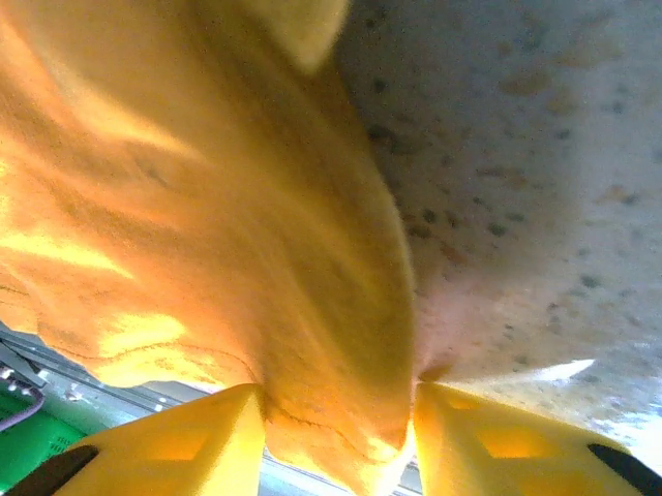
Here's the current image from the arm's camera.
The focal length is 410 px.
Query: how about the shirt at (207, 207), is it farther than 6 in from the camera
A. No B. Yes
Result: A.
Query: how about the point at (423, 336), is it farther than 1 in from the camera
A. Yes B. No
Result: A.
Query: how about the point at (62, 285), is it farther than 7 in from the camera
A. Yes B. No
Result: B.
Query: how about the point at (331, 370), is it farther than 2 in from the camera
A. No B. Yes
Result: B.
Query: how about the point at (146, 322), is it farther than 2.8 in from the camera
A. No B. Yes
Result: B.
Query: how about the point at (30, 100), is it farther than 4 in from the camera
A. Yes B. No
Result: B.
